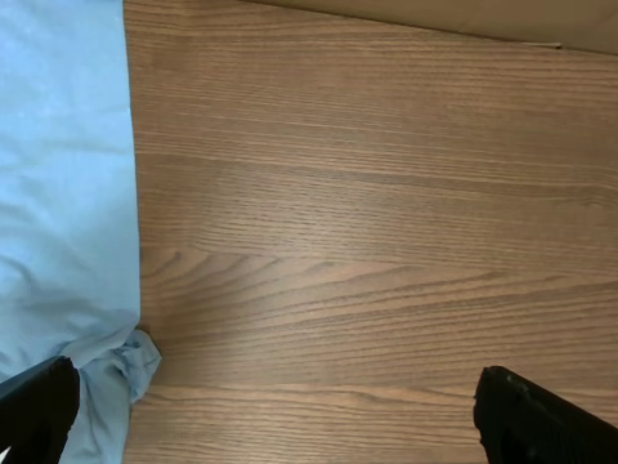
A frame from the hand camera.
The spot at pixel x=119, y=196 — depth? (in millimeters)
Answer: From the viewpoint of this photo, the spot at pixel x=119, y=196 is 373mm away.
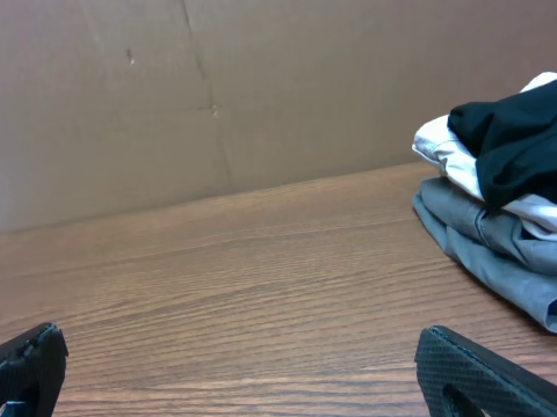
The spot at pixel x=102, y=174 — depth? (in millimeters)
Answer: From the viewpoint of this photo, the spot at pixel x=102, y=174 is 631mm away.
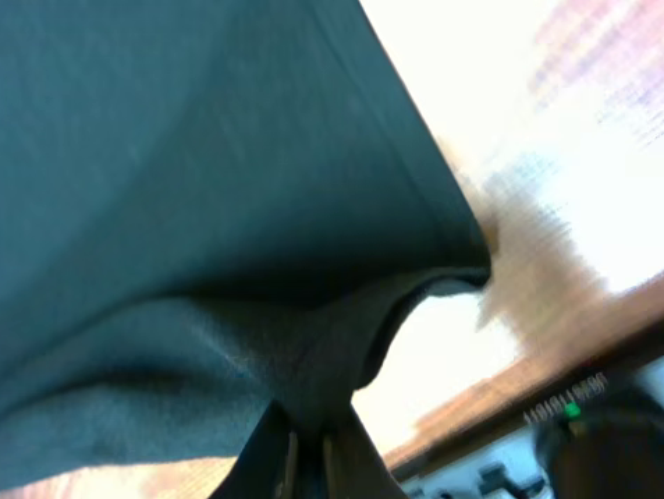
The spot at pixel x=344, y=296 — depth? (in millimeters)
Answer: From the viewpoint of this photo, the spot at pixel x=344, y=296 is 253mm away.
